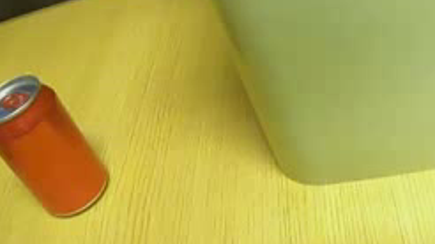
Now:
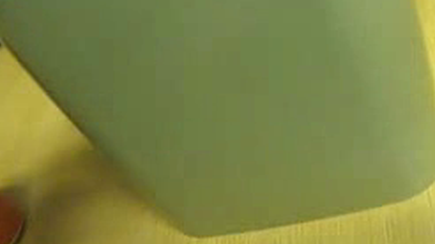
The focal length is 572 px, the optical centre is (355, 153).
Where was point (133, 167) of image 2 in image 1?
[291, 113]
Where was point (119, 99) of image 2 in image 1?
[308, 53]
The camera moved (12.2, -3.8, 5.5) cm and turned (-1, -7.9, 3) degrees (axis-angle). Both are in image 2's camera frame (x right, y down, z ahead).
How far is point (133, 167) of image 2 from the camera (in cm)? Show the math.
Match in image 1: (291, 113)
Lens distortion: too large to triangulate
Depth ≈ 28.6 cm
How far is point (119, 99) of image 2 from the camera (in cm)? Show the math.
Match in image 1: (308, 53)
Lens distortion: too large to triangulate
Depth ≈ 24.7 cm
